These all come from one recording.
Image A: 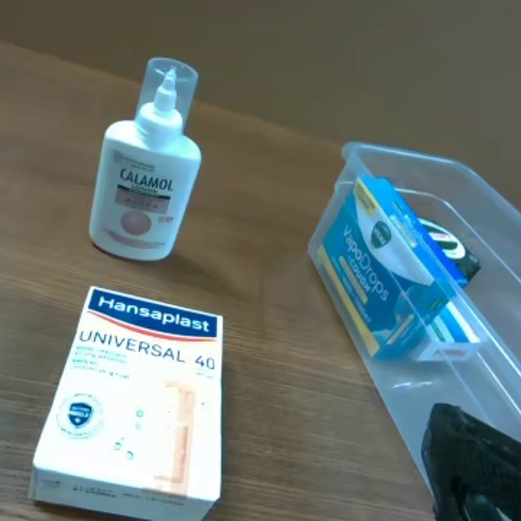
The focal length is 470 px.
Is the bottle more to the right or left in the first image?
left
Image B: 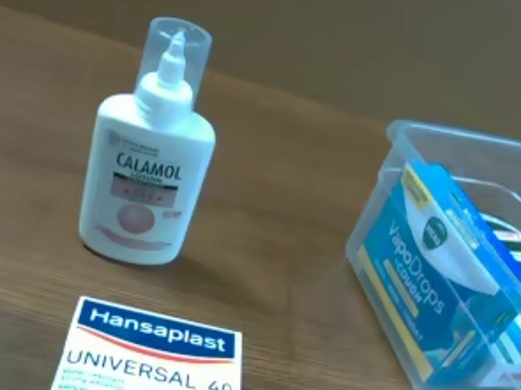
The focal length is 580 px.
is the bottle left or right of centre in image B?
left
